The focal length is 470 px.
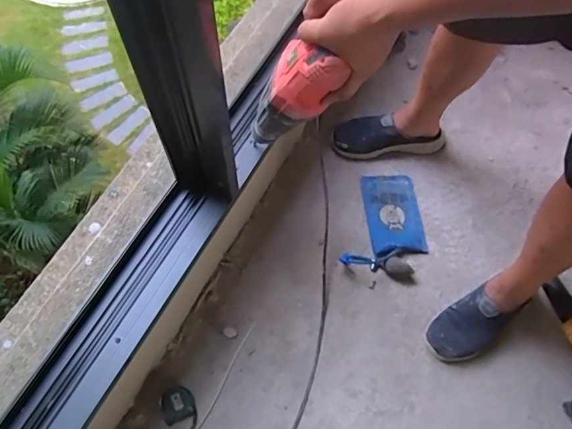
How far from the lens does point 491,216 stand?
1.14 metres

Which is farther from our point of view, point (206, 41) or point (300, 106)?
point (300, 106)

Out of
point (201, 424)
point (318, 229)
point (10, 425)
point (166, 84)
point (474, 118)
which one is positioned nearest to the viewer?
point (166, 84)

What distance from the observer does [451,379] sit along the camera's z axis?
0.97 metres

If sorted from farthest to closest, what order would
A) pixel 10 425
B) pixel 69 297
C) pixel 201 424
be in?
pixel 201 424, pixel 69 297, pixel 10 425

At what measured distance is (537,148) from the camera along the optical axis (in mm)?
1226

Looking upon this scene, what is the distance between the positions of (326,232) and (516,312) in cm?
43.3

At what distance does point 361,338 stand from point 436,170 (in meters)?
0.46

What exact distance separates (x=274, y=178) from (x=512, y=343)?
0.64m

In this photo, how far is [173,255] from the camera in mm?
804

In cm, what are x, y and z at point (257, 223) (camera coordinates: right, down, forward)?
(-6.7, 2.1, 111.2)

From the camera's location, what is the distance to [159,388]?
37.32 inches

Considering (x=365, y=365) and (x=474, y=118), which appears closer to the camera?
(x=365, y=365)

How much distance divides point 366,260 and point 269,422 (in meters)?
0.39

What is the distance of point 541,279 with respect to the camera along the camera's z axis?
0.89 meters

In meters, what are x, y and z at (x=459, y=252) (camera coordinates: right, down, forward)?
(0.399, 0.088, 1.096)

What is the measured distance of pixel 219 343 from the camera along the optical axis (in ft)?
3.28

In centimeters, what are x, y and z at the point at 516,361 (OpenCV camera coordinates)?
(47.4, 30.3, 97.8)

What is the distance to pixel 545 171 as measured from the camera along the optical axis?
1.20m

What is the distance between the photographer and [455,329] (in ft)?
3.18

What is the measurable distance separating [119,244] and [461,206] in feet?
2.58

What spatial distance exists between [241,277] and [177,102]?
1.684 ft

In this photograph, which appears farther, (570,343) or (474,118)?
(474,118)
